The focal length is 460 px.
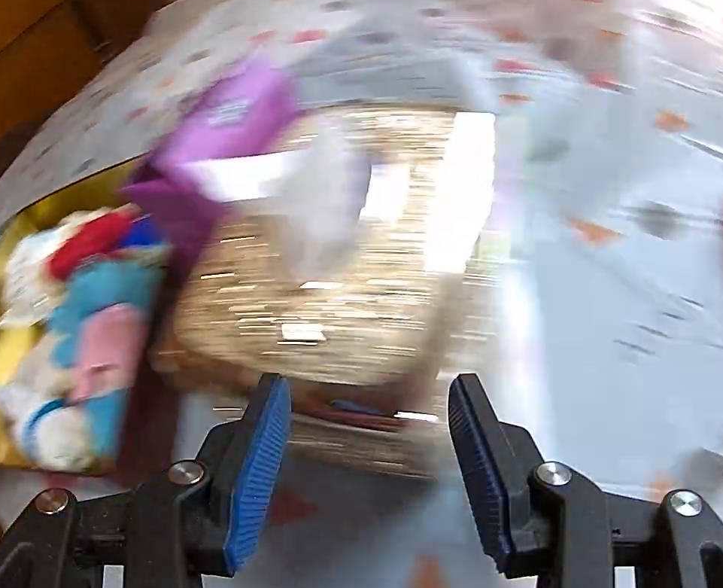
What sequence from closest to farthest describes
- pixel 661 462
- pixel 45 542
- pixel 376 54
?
pixel 45 542 < pixel 661 462 < pixel 376 54

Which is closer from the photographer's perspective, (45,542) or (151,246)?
(45,542)

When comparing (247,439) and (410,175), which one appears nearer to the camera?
(247,439)

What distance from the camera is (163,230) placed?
0.244 metres

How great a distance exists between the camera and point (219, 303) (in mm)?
180

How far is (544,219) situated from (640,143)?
109 millimetres

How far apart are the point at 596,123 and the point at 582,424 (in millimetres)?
217

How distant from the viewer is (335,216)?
185 mm

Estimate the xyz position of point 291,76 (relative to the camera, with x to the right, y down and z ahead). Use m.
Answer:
(-0.080, -0.244, 0.477)

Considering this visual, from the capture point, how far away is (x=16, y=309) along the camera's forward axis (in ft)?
1.124

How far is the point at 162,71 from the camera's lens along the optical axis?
0.569 m

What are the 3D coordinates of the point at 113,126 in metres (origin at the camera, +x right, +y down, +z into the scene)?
(-0.344, -0.225, 0.544)

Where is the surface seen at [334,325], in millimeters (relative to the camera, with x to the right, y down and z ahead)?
(-9, 11, 161)

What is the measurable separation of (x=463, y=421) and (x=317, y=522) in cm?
15.3

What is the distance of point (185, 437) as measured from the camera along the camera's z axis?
0.258m

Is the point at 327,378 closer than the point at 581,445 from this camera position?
Yes

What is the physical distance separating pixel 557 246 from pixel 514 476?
227 millimetres

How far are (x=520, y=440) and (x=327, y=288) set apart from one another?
97 mm

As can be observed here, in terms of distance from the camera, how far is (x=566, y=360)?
0.234 metres

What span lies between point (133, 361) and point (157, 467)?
0.068 metres

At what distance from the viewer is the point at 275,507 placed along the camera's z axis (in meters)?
0.226

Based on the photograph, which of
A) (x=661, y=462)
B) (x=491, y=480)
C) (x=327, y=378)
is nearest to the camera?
(x=491, y=480)

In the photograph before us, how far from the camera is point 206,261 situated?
19.6cm
